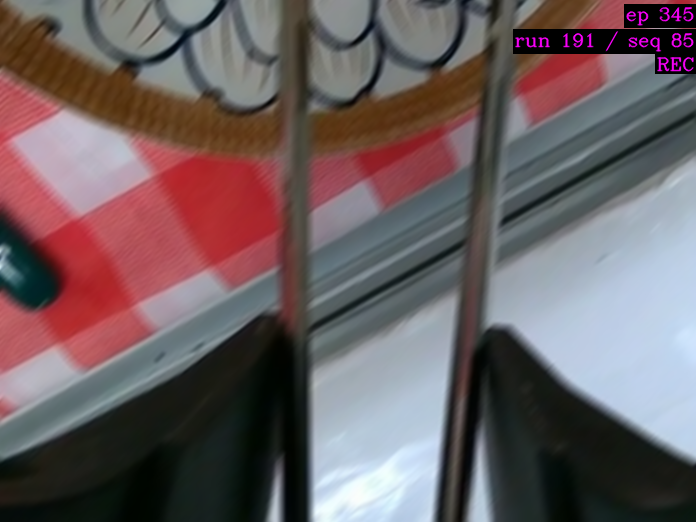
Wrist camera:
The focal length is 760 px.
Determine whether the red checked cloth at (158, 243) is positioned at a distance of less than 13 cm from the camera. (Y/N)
N
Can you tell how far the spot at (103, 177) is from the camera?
around 23.2 cm
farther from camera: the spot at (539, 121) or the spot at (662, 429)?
the spot at (662, 429)
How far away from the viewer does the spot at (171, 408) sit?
around 9.8 cm
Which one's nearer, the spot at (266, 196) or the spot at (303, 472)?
the spot at (303, 472)
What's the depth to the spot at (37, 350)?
around 25.3 cm
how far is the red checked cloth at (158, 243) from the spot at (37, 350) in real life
around 5.4 cm
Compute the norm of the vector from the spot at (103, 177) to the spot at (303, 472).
around 12.8 cm
